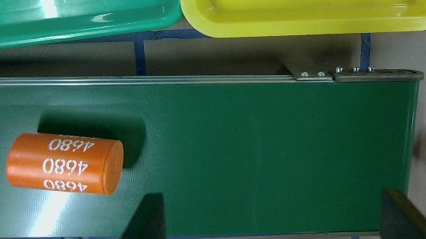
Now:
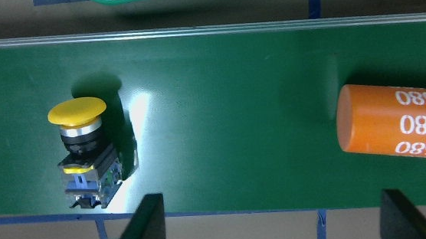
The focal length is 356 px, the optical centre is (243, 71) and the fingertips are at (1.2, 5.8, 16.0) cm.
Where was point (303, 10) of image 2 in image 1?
[127, 66]
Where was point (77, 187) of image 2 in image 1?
out of view
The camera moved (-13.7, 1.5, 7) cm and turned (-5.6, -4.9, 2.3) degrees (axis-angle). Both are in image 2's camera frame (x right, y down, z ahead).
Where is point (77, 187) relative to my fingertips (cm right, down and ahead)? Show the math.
Same point in image 1: out of view, so can't triangulate
Depth by eye ≈ 25.8 cm
Right of the camera = (x - centre x) × depth / focal length = (77 - 243) × 25.8 / 356 = -12.0 cm
Down from the camera = (y - centre y) × depth / focal length = (187 - 71) × 25.8 / 356 = 8.4 cm
From the fingertips = (right, down, depth) - fingertips = (-12.0, 8.4, 25.8) - (1.2, 5.8, 16.0) = (-13.2, 2.6, 9.8) cm
Between the fingers? no
